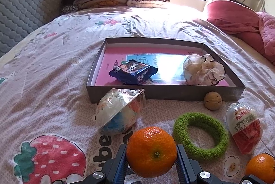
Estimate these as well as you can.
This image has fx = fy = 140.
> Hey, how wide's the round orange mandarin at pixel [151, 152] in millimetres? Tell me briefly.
Close to 37 mm.
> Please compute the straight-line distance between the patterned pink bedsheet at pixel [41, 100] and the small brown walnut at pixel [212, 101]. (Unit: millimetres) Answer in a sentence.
The distance is about 306 mm.
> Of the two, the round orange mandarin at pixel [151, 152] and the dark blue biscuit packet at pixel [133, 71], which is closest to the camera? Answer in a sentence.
That would be the round orange mandarin.
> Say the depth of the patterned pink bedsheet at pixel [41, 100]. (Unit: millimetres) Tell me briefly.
Roughly 201 mm.
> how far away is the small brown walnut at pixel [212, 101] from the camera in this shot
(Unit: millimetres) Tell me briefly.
221 mm.
